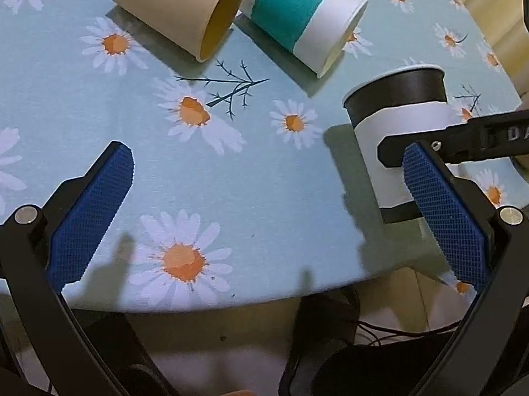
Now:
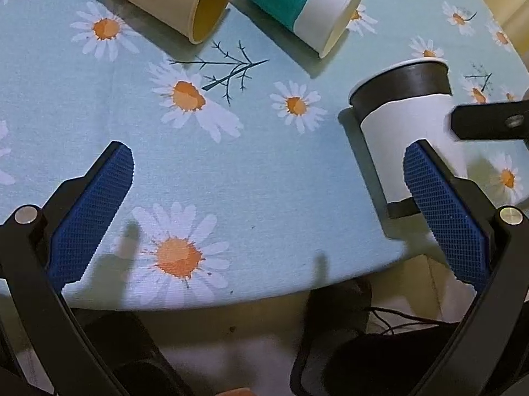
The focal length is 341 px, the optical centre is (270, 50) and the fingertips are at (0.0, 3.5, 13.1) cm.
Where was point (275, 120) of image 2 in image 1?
[274, 137]
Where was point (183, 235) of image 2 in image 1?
[188, 241]
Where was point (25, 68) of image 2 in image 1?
[36, 78]
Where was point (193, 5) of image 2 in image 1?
[201, 26]
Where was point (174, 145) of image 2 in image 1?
[180, 157]
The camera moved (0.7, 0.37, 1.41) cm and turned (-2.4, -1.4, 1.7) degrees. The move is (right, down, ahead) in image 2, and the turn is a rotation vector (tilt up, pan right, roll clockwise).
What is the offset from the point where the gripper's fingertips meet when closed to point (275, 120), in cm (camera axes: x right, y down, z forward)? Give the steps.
Match in image 1: (274, 137)
Lens distortion: too large to triangulate
Depth ≈ 22.2 cm
Right of the camera = (x - centre x) · depth / focal length = (275 - 270) · 22.2 / 341 = 0.3 cm
Down from the camera = (y - centre y) · depth / focal length = (120 - 50) · 22.2 / 341 = 4.6 cm
From the fingertips = (right, down, depth) - fingertips = (0.3, 4.6, 22.2) - (0.0, 3.5, 13.1) = (0.3, 1.1, 9.1) cm
If I closed now, would that point be between the fingertips? no
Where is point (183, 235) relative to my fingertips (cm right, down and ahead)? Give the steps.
Match in image 1: (188, 241)
Lens distortion: large, but it has little effect on this depth
With the camera's turn undone = (188, 241) rotated by (2.4, 1.4, -1.7) degrees = (204, 224)
Shift in x = 204 - 183 = 21 px
Pixels from centre = 204 - 270 = -66 px
Depth = (focal length · move right - pixels from centre · move ahead) / shift = (341 · 0.7 - (-66) · 1.41) / 21 = (238.7 - (-93.06)) / 21 = 331.76 / 21 = 15.8 cm
Right of the camera ≈ -4.6 cm
Down from the camera ≈ 9.8 cm
From the fingertips = (right, down, depth) - fingertips = (-4.6, 9.8, 15.8) - (0.0, 3.5, 13.1) = (-4.6, 6.3, 2.7) cm
If I closed now, would that point be between the fingertips? no
